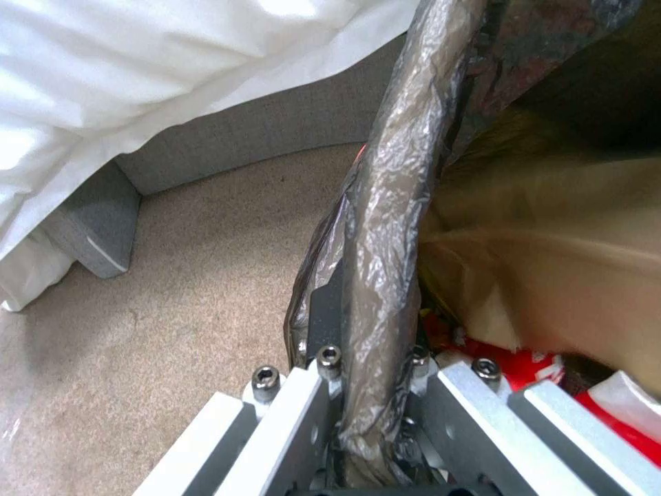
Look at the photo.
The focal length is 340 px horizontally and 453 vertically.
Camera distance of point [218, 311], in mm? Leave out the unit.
524

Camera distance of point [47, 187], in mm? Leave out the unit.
438

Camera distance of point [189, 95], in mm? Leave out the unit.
391

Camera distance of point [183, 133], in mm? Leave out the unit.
597

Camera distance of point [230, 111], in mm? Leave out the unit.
577

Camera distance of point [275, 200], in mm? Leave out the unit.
596

